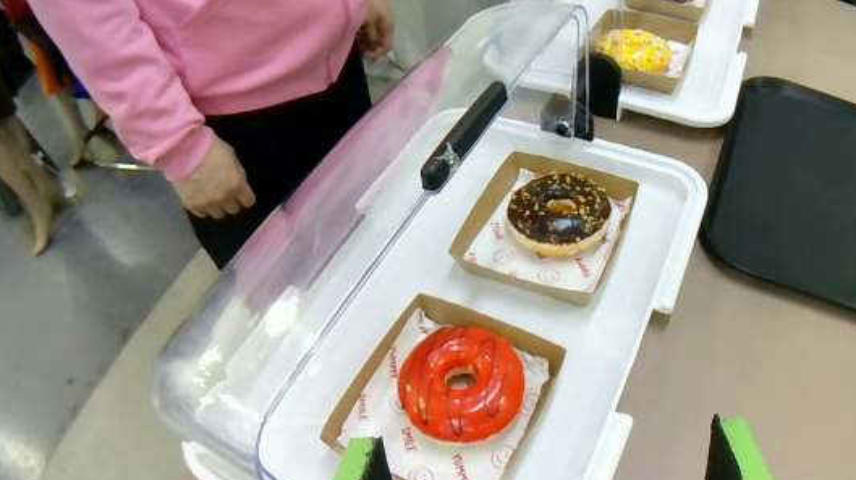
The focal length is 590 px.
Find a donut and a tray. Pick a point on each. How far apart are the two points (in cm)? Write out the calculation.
Donut: at (455, 409), depth ~ 40.0 cm
Tray: at (821, 209), depth ~ 55.6 cm
Offset across the image ~ 40.2 cm
Depth offset = 55.6 - 40.0 = 15.6 cm
Distance = sqrt(offset across the image**2 + depth offset**2) = sqrt(40.2**2 + 15.6**2) = 43.1 cm
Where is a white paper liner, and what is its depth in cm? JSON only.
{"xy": [461, 474], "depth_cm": 40.3}
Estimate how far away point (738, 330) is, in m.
0.473
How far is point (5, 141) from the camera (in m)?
1.597
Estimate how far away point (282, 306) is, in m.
0.278
